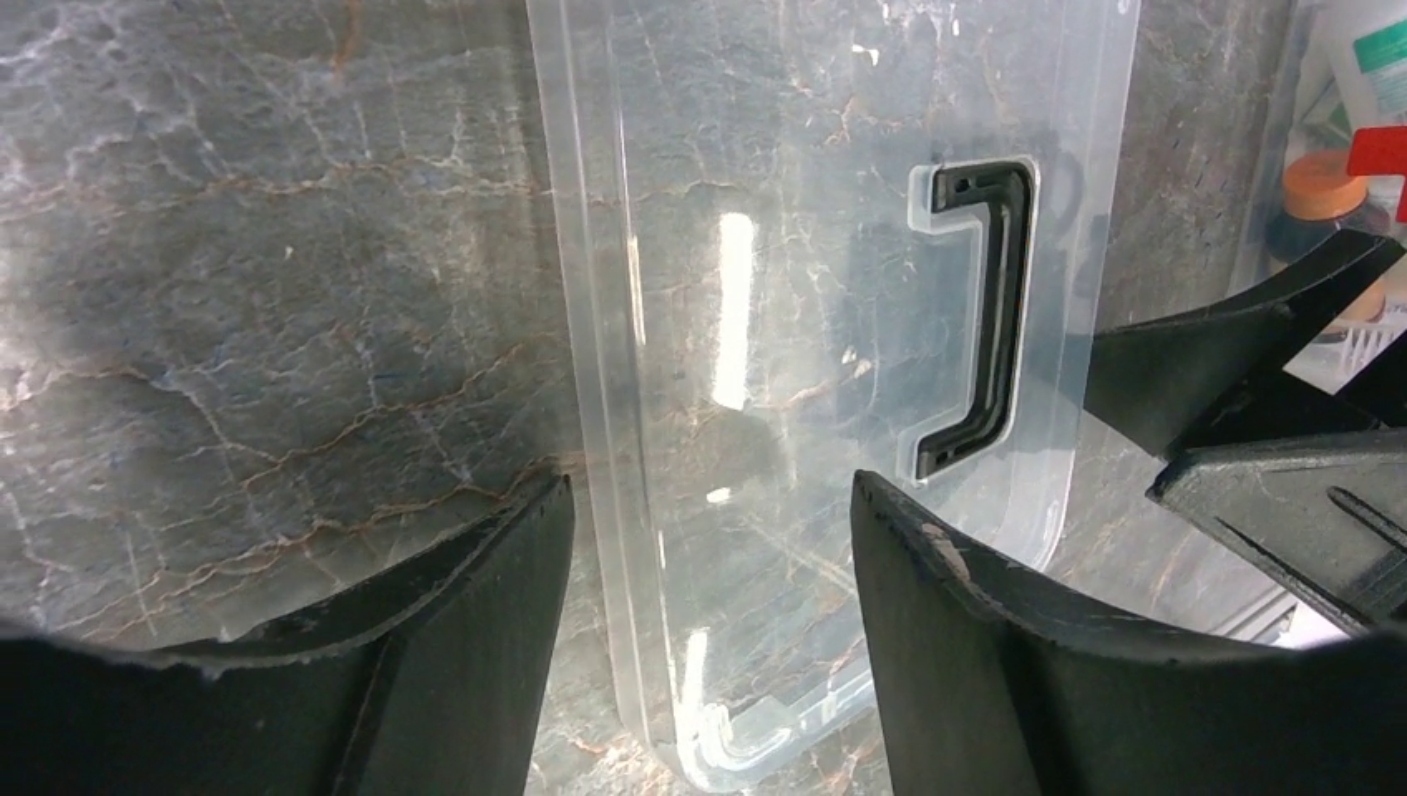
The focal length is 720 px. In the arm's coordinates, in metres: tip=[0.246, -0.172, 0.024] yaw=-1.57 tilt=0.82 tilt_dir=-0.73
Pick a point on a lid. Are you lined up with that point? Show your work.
Lid: pixel (1326, 194)
Going straight down, the gripper lands at: (654, 460)
Offset right in the image ≈ 0.348 m
Offset up in the image ≈ 0.054 m
Image right, in the arm's axes = (cos(yaw), sin(yaw)) = (cos(-1.57), sin(-1.57)) = (0.001, -1.000)
Image up, in the arm's axes = (-sin(yaw), cos(yaw)) = (1.000, 0.001)
Move = offset right × image right + offset up × image up = 0.348 × (0.001, -1.000) + 0.054 × (1.000, 0.001) = (0.054, -0.348) m
Target = tip + move = (0.246, -0.172) + (0.054, -0.348) = (0.300, -0.520) m
Length of the move = √(0.054² + (-0.348)²) = 0.352 m
Lined up (within 0.02 m)? 0.352 ≥ 0.02, so no
